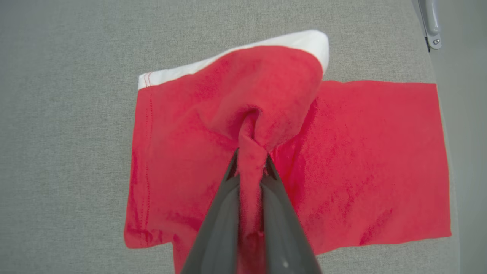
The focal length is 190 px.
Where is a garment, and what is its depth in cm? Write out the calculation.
Location: (349, 135)
Edges: (130, 181), (440, 121)
Span in the image = √((440 − 130)² + (181 − 121)²) = 316 px
True span ≈ 34.1 cm
Depth = focal length × true span ÷ span in the image = 190 × 34.1 ÷ 316 = 20.5 cm
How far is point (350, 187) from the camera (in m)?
0.18
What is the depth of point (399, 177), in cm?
18.7
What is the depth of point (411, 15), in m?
0.24
